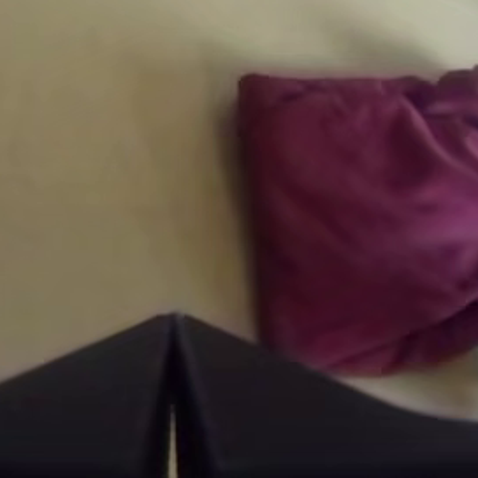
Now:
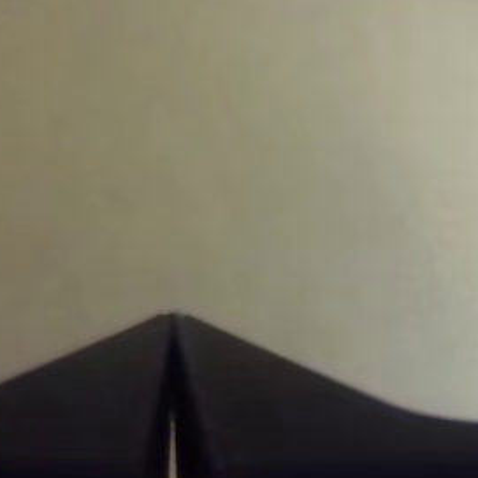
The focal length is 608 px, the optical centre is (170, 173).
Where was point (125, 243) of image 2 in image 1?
[41, 272]
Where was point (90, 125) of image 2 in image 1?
[0, 145]
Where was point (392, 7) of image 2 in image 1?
[330, 1]
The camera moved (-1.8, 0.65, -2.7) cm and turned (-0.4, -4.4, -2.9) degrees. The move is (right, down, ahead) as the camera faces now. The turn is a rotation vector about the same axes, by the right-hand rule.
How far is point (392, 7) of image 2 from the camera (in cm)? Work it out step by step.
Same point in image 1: (330, 1)
Lens distortion: too large to triangulate
Estimated depth ≈ 48.9 cm
